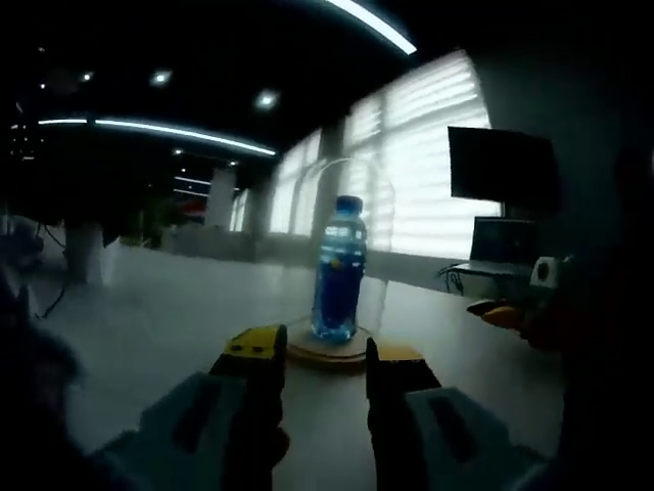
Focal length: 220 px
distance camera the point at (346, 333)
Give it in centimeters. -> Approximately 29.4 cm.
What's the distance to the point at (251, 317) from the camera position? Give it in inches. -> Approximately 14.3 in.
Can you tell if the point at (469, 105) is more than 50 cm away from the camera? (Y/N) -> Y.
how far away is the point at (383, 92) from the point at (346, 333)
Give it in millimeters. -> Approximately 2590 mm.
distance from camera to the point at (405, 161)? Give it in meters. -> Approximately 1.755 m.
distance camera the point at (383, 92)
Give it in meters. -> Approximately 2.051 m.
